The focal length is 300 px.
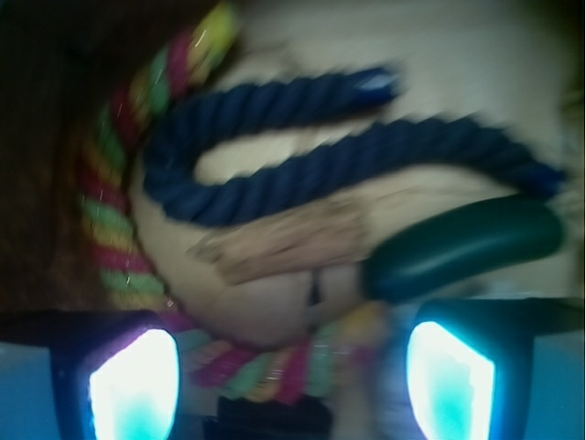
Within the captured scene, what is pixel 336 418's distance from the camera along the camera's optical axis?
11.6 centimetres

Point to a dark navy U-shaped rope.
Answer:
[272, 105]

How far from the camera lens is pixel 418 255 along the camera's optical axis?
0.097 meters

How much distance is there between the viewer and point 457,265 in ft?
0.312

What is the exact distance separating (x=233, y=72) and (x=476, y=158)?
93 millimetres

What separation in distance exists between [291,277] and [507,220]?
76 millimetres

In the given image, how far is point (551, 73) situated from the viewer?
0.323ft

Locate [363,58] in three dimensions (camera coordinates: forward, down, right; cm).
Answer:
(10.8, -6.1, 3.1)

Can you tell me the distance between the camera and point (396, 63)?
10.7cm

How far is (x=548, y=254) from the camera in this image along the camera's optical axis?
0.309ft

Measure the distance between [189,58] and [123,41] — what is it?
35 mm

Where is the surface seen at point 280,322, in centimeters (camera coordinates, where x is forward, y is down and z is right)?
(11.8, 3.8, 0.1)

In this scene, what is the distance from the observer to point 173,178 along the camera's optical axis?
105mm

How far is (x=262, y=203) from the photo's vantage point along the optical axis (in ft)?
0.344

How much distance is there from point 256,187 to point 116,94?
6.4 cm
